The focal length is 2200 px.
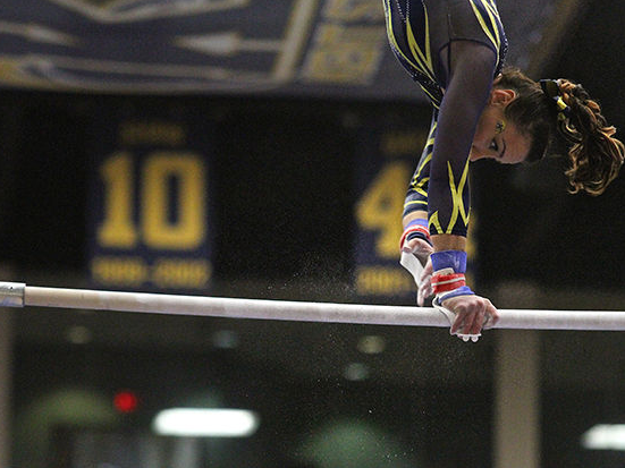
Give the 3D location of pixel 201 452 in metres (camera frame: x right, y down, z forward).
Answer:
(-0.80, 1.58, 15.90)

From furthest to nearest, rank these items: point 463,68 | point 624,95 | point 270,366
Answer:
point 270,366 > point 624,95 > point 463,68

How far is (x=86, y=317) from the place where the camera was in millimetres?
16299

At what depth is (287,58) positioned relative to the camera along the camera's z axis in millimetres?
12565

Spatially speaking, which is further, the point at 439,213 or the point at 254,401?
the point at 254,401

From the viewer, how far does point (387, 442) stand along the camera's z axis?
49.5ft

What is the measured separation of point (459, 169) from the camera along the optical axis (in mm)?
5265

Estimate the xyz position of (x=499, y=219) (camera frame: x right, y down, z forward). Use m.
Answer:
(1.27, -0.10, 14.90)

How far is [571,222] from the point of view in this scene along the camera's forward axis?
1415 centimetres

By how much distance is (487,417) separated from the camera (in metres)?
15.6

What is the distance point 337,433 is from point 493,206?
2039 mm

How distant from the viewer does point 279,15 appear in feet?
37.9

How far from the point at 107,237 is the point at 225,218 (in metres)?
0.75

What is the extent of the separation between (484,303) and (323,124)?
8751 mm

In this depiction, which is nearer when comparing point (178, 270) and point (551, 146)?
point (551, 146)

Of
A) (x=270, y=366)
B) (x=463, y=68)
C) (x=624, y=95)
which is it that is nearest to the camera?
(x=463, y=68)

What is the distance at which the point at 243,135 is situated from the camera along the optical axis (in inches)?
551

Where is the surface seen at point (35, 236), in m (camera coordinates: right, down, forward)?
(-1.86, 0.02, 14.78)

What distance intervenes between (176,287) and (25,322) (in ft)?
9.30

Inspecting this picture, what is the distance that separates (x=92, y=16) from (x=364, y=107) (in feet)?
9.06

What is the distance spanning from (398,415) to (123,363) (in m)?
2.90

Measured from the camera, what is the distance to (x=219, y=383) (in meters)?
16.1

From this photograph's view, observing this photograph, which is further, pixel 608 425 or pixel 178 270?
pixel 608 425
